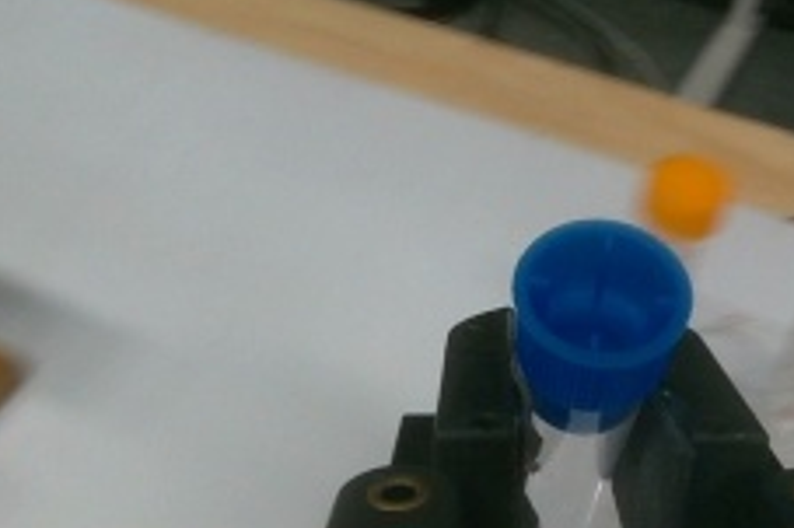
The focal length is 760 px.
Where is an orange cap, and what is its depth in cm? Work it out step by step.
Position in the image: (687, 201)
Edge pixels: (645, 197), (729, 197)
Size in pixels = 729 − 645 = 84 px
Real size ≈ 2.0 cm
Distance = focal length × real size ÷ size in pixels = 760 × 2.0 ÷ 84 = 18.1 cm
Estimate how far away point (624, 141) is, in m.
0.419
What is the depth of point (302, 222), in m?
0.341
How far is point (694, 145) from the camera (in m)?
0.420
